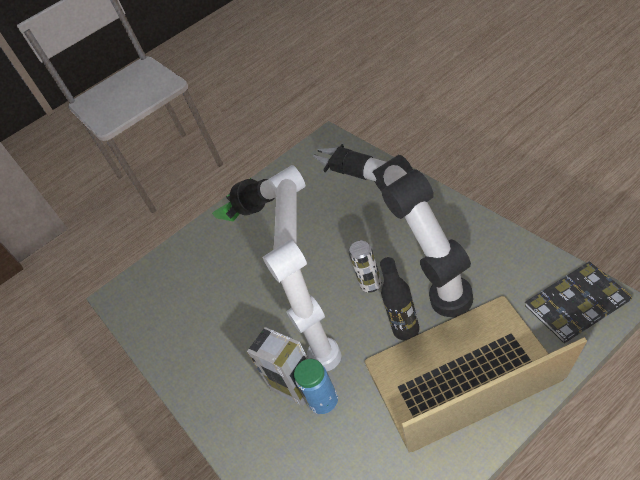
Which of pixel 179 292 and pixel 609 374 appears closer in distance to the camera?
pixel 179 292

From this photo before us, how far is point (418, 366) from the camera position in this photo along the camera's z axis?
137.2 centimetres

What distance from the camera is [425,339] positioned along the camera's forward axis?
1.412 metres

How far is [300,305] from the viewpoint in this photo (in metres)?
1.266

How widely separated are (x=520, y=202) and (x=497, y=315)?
1176 millimetres

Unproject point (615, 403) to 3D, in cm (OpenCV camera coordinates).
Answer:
(84.6, 46.8, 188.2)

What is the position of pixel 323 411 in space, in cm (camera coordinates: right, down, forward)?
(0.7, 35.3, 135.4)

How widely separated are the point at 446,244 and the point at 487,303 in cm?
18.4

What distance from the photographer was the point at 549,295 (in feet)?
4.601

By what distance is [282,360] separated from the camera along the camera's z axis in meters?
1.290

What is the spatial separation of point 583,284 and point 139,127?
269.8 centimetres

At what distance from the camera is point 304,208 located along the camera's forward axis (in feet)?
5.911

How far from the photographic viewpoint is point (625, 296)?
4.444ft

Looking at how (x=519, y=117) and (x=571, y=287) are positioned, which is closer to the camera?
(x=571, y=287)

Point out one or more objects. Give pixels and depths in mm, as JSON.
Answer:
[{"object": "can", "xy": [365, 266], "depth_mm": 1476}, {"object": "book", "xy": [577, 301], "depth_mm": 1375}]

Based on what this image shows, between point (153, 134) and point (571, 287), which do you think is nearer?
point (571, 287)

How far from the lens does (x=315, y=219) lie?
1.762m

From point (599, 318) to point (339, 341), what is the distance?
54.9 centimetres
